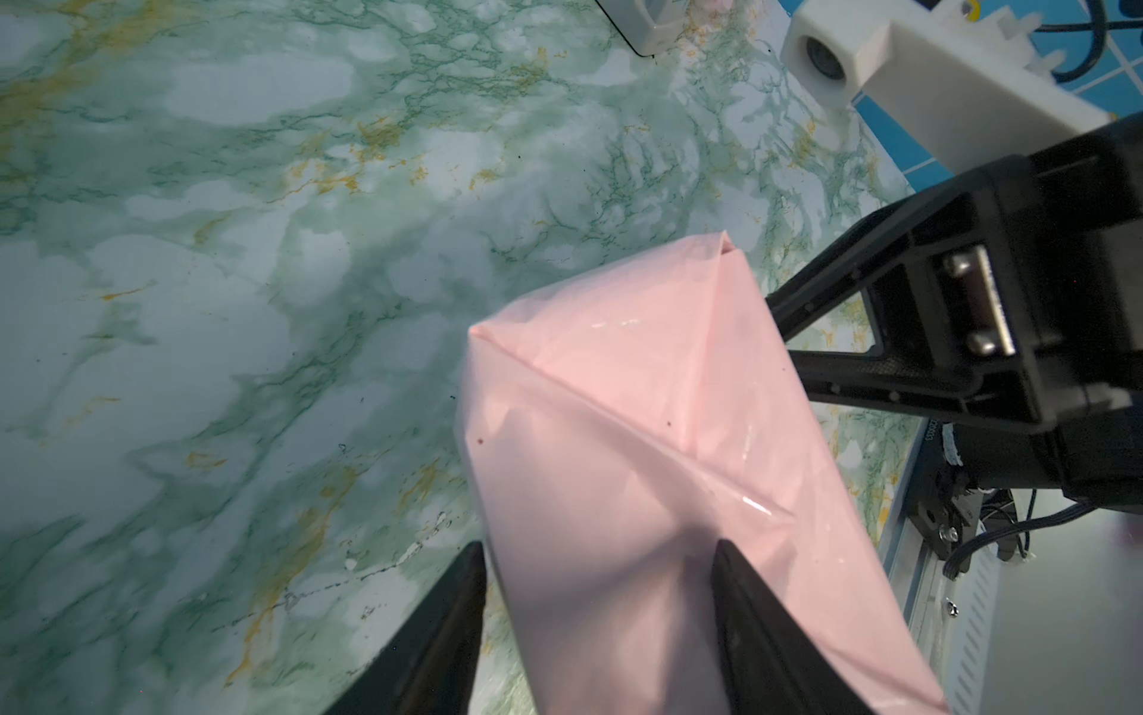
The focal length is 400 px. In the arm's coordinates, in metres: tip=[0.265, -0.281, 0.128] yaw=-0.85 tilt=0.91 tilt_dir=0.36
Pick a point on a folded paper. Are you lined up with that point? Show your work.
Folded paper: at (619, 445)
Spot straight below the gripper: (592, 563)
Gap right in the picture ≈ 0.001 m
Gap up in the picture ≈ 0.024 m
Picture right, in the arm's axes = (cos(yaw), sin(yaw)) = (cos(-0.85), sin(-0.85)) = (0.660, -0.751)
Picture up, in the arm's axes = (-sin(yaw), cos(yaw)) = (0.751, 0.660)
Move = gap right × picture right + gap up × picture up = 0.001 × (0.660, -0.751) + 0.024 × (0.751, 0.660) = (0.019, 0.015) m
New position = tip + move = (0.265, -0.281) + (0.019, 0.015) = (0.284, -0.266) m
Distance to move = √(0.019² + 0.015²) = 0.024 m
Lined up (within 0.02 m)? 0.024 ≥ 0.02, so no
